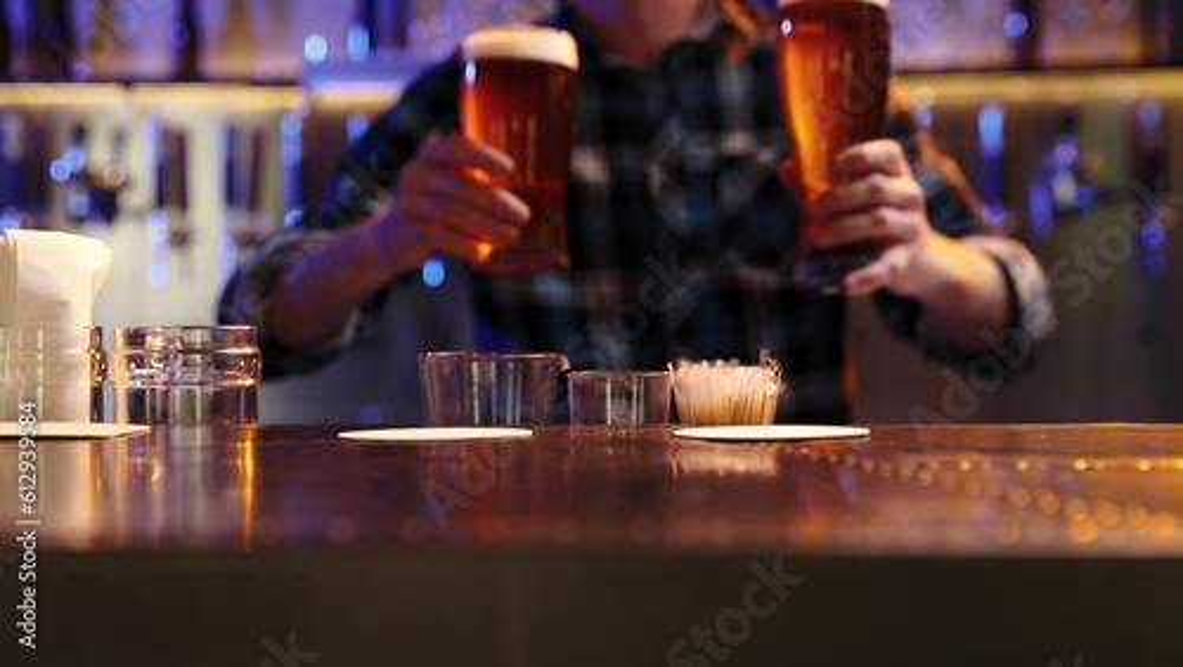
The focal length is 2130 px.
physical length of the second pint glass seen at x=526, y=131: 5.9in
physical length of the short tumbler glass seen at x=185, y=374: 3.2in
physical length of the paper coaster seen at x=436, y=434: 3.7in
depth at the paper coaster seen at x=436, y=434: 39.8in
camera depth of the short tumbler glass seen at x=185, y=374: 45.9in
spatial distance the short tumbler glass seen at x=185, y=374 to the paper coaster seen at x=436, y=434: 8.5in
